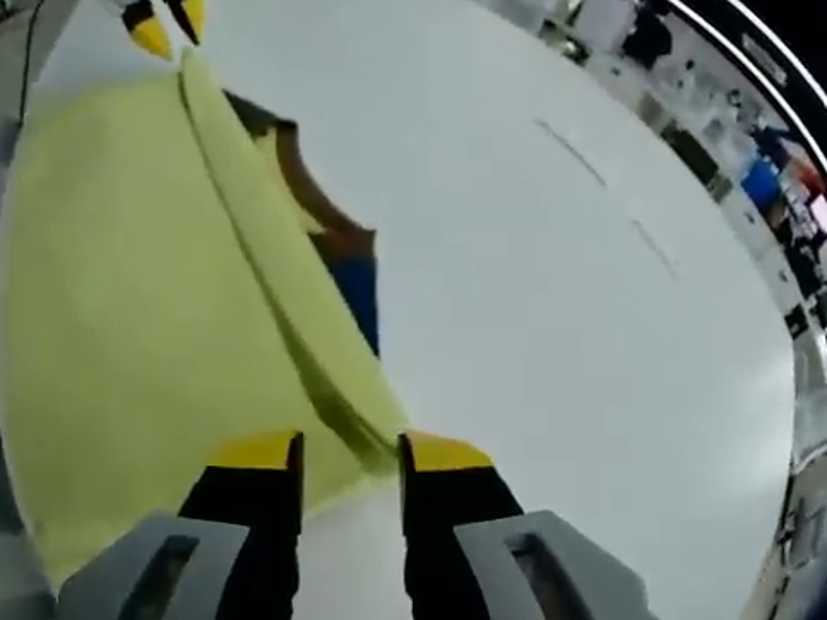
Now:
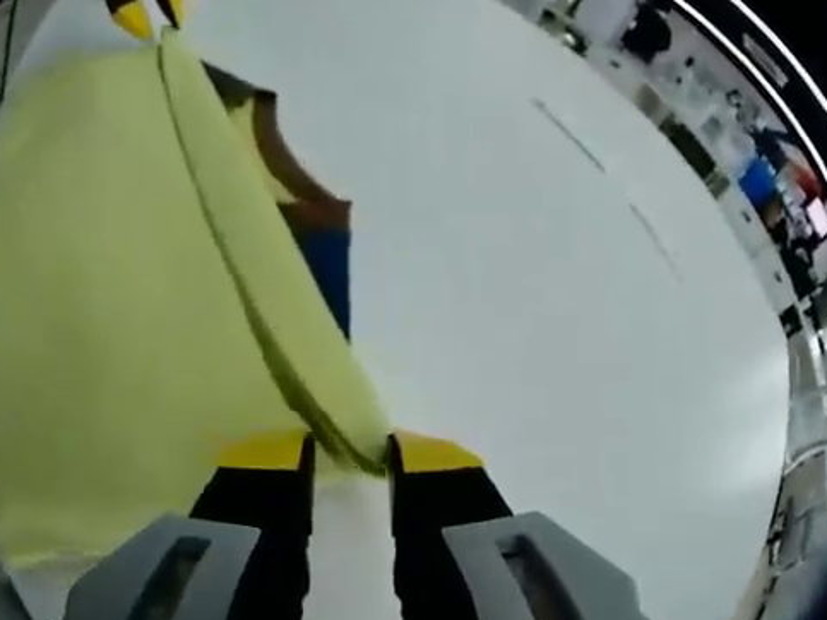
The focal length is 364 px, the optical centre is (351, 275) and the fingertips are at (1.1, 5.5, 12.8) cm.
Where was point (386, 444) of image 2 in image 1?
[398, 444]
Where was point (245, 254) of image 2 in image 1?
[276, 275]
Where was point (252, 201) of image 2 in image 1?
[280, 226]
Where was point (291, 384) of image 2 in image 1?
[326, 400]
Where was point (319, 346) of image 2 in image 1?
[351, 363]
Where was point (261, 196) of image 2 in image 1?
[288, 222]
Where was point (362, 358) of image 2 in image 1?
[389, 373]
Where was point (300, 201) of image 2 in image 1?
[328, 230]
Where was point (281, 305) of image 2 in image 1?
[314, 325]
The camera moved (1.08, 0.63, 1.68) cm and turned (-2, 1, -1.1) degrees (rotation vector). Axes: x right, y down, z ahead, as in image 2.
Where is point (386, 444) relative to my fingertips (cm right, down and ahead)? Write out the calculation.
Match in image 1: (398, 444)
Lens distortion: too large to triangulate
Estimated depth ≈ 12.2 cm
Right of the camera ≈ 1.3 cm
Down from the camera ≈ 6.1 cm
Offset = (right, down, depth) − fingertips = (1.3, 6.1, 12.2) − (1.1, 5.5, 12.8) = (0.2, 0.6, -0.6) cm
Between the fingers? yes
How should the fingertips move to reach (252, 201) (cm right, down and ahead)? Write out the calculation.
Match in image 1: (280, 226)
Lens distortion: too large to triangulate
Estimated depth ≈ 17.6 cm
Right of the camera ≈ -5.0 cm
Down from the camera ≈ -3.8 cm
Offset = (right, down, depth) − fingertips = (-5.0, -3.8, 17.6) − (1.1, 5.5, 12.8) = (-6.1, -9.3, 4.8) cm
Between the fingers? no
